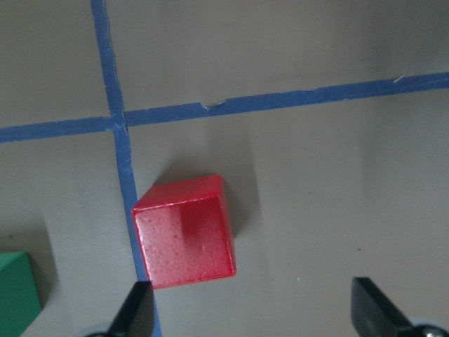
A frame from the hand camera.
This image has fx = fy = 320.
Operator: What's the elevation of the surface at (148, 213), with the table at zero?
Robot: It's 0.048m up.
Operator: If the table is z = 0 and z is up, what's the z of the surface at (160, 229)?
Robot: It's 0.048m up.
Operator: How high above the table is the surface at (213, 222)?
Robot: It's 0.047m up.
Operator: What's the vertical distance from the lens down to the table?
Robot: It's 0.213m up.
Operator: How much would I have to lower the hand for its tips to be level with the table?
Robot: The tips are 0.067m up.
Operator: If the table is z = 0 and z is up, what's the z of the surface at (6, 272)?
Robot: It's 0.024m up.
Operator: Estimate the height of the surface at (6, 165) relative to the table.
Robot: Its height is 0.000m.
